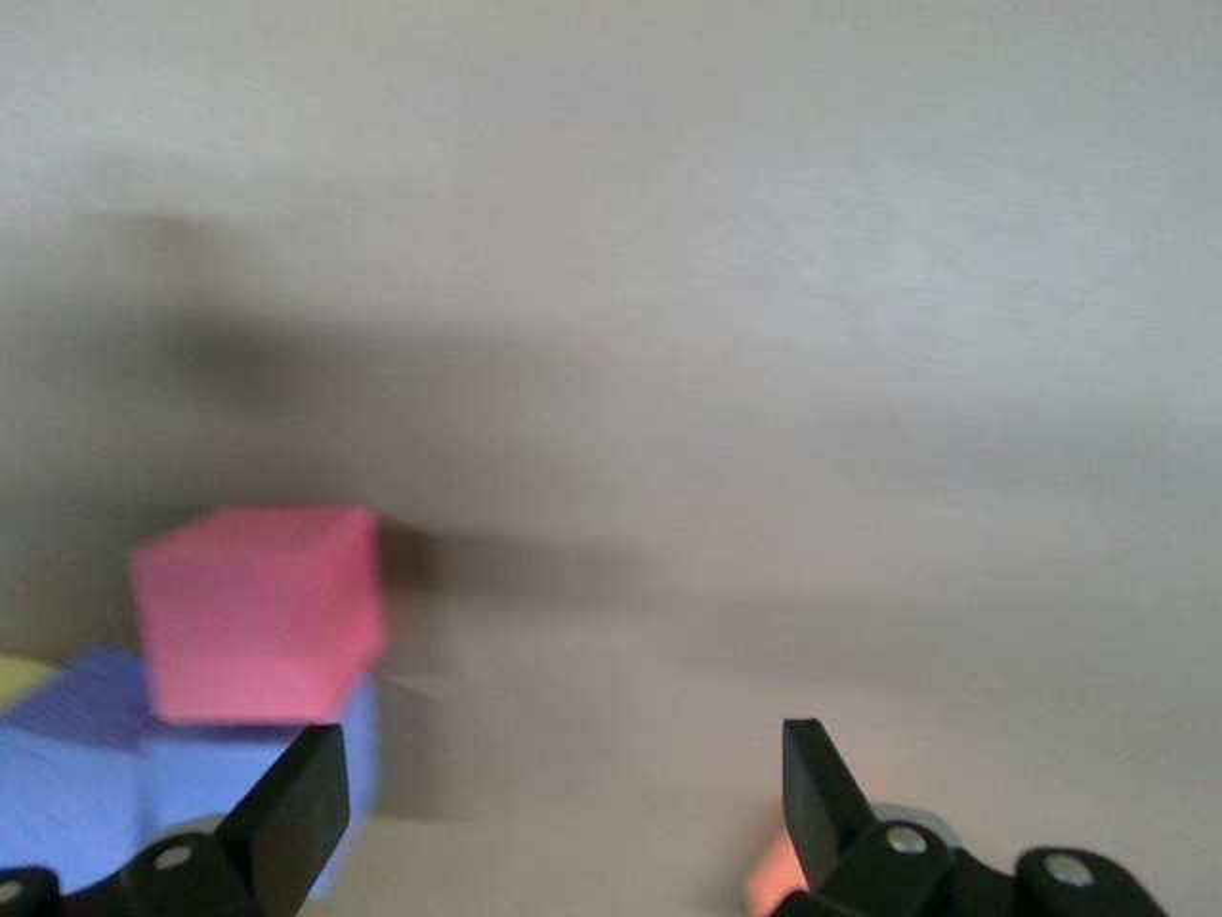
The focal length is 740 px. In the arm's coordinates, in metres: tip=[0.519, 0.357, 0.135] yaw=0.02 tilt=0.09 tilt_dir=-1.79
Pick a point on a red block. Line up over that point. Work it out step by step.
Red block: pixel (260, 616)
Going straight down, the gripper lands at: (592, 539)
Offset right in the image ≈ -0.108 m
Offset up in the image ≈ -0.006 m
Image right, in the arm's axes = (cos(yaw), sin(yaw)) = (cos(0.02), sin(0.02)) = (1.000, 0.020)
Image up, in the arm's axes = (-sin(yaw), cos(yaw)) = (-0.020, 1.000)
Move = offset right × image right + offset up × image up = -0.108 × (1.000, 0.020) + (-0.006) × (-0.020, 1.000) = (-0.108, -0.008) m
Target = tip + move = (0.519, 0.357) + (-0.108, -0.008) = (0.411, 0.349) m
Distance to move = √((-0.108)² + (-0.008)²) = 0.108 m
Already lined up (within 0.02 m)? 0.108 ≥ 0.02, so no
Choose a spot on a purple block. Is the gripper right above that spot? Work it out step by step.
Purple block: pixel (69, 736)
Going straight down, the gripper lands at: (592, 539)
Offset right in the image ≈ -0.180 m
Offset up in the image ≈ -0.049 m
Image right, in the arm's axes = (cos(yaw), sin(yaw)) = (cos(0.02), sin(0.02)) = (1.000, 0.020)
Image up, in the arm's axes = (-sin(yaw), cos(yaw)) = (-0.020, 1.000)
Move = offset right × image right + offset up × image up = -0.180 × (1.000, 0.020) + (-0.049) × (-0.020, 1.000) = (-0.179, -0.053) m
Target = tip + move = (0.519, 0.357) + (-0.179, -0.053) = (0.340, 0.304) m
Distance to move = √((-0.179)² + (-0.053)²) = 0.187 m
Lined up (within 0.02 m)? 0.187 ≥ 0.02, so no
